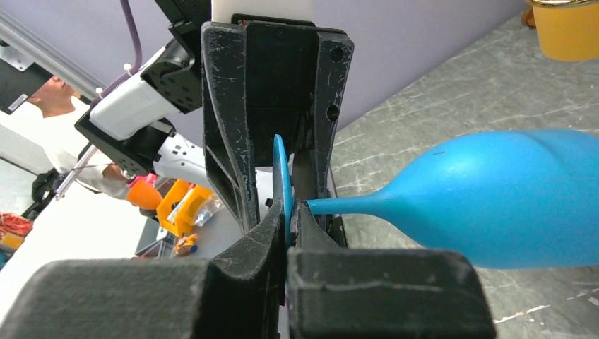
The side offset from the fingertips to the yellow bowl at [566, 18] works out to 0.229 meters to the right.
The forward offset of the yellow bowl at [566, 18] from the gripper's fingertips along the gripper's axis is 0.185 meters.
